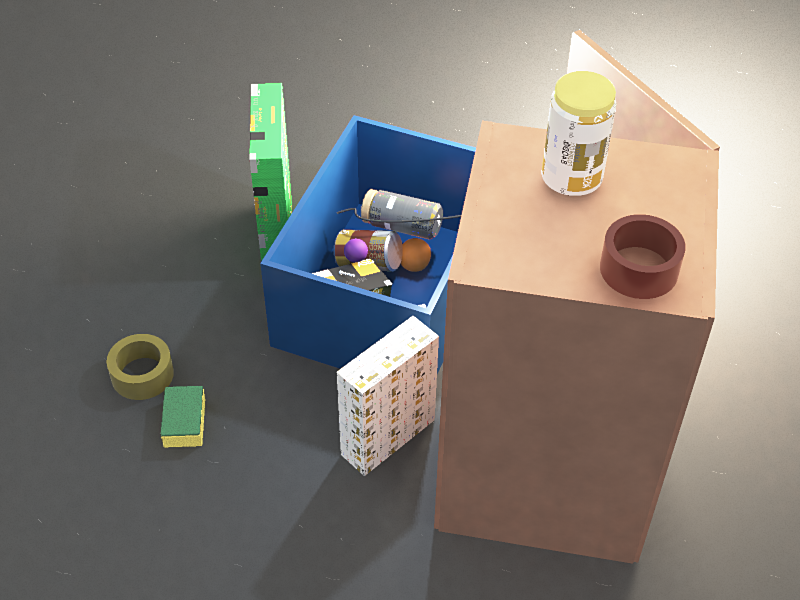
1. what is distance of the box seen at 269,163 to the camera
(a) 11 feet (b) 7 feet
b
2. Which sits further from the lens, the can seen at 377,247 or pixel 639,151?
(a) the can seen at 377,247 (b) pixel 639,151
a
3. 4.4 feet: is pixel 334,257 farther than that from the camera?
(a) Yes (b) No
a
4. How much distance separates the camera from pixel 371,231?
(a) 76 feet (b) 16 feet (c) 7 feet (d) 35 feet
c
5. Range to pixel 619,124?
(a) 4 feet (b) 6 feet (c) 3 feet
b
